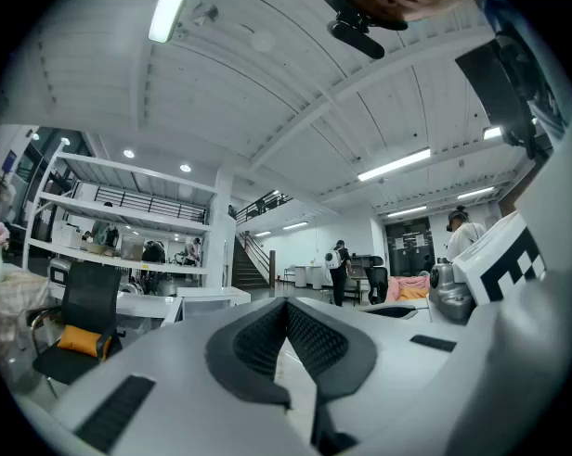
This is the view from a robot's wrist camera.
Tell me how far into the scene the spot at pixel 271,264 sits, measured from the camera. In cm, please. 452.1cm
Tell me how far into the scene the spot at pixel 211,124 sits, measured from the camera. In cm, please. 155.0cm
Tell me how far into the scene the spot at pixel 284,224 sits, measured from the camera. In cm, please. 533.6cm
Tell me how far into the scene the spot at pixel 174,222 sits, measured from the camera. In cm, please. 105.1cm
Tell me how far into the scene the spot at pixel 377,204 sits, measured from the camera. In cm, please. 392.4cm
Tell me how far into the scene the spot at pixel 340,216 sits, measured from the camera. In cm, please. 428.7cm
